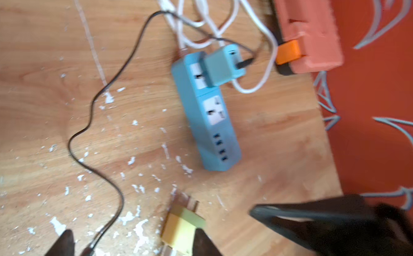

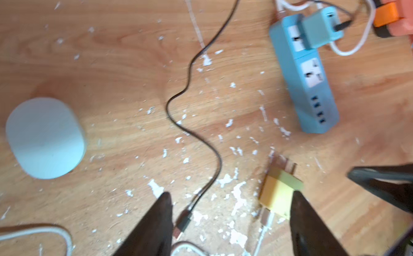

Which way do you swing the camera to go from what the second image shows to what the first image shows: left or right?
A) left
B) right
B)
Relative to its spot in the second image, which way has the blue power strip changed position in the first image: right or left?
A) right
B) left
B)
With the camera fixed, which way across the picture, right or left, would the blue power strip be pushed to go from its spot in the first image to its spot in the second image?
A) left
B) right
B)
